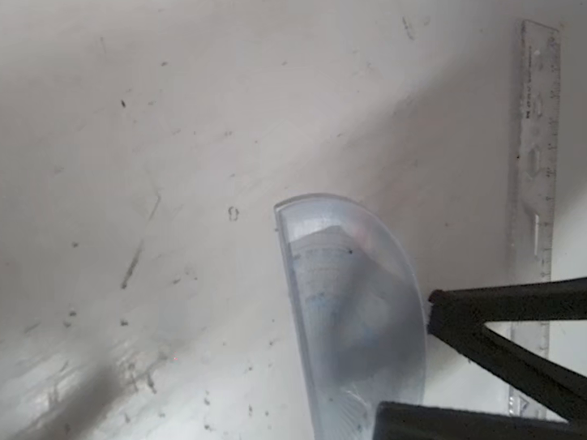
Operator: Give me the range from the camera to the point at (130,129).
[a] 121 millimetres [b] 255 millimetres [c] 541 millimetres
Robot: a
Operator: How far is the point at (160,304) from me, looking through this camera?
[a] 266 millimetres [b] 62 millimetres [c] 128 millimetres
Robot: c
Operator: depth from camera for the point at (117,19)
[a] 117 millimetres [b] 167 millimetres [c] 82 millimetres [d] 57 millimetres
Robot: a
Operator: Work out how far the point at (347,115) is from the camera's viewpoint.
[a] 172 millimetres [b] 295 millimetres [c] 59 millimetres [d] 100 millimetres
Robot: a
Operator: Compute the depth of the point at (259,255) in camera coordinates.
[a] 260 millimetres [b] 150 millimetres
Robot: b
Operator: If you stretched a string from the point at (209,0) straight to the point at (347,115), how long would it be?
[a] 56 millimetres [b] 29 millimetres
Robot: a
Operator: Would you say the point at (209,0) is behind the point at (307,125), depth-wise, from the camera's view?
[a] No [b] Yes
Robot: a
